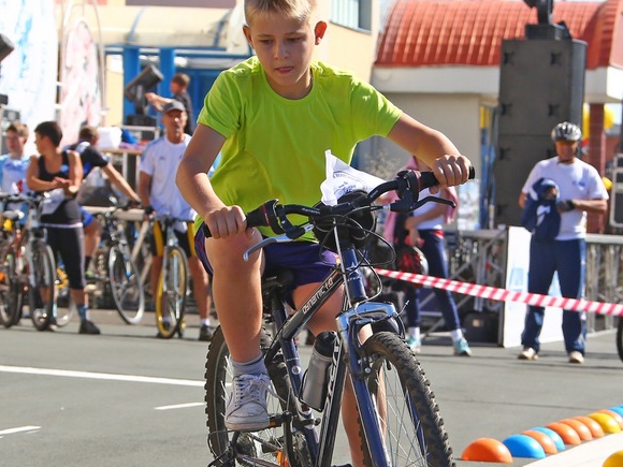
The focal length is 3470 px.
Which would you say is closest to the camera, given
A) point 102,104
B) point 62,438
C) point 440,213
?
point 62,438

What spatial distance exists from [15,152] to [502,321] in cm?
515

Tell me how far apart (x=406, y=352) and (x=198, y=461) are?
23.7 ft

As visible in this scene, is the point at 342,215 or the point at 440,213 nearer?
the point at 342,215

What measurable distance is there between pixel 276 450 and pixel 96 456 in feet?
19.4

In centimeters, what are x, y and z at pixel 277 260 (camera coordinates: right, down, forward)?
(-10, 8, 1055)

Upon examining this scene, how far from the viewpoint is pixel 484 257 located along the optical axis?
3656 cm

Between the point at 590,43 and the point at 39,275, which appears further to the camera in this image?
the point at 590,43

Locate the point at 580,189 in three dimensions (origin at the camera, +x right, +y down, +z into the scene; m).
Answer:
(2.41, -0.40, 31.03)

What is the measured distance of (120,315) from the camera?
33188mm

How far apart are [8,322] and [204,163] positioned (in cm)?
2155

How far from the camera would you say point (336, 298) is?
10048 millimetres

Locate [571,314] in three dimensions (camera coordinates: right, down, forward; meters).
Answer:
(2.37, 0.73, 31.54)

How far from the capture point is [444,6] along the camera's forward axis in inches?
3035

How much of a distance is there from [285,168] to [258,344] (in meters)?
0.54

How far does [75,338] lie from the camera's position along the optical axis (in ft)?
96.5

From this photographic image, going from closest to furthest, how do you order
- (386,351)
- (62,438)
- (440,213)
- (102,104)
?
(386,351)
(62,438)
(440,213)
(102,104)

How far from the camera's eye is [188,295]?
3551 centimetres

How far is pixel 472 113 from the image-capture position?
75.4 metres

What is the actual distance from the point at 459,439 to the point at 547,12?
18680 mm

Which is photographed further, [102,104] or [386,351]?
[102,104]

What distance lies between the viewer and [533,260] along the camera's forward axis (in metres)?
31.6

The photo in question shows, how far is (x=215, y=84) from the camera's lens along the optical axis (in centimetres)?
1035
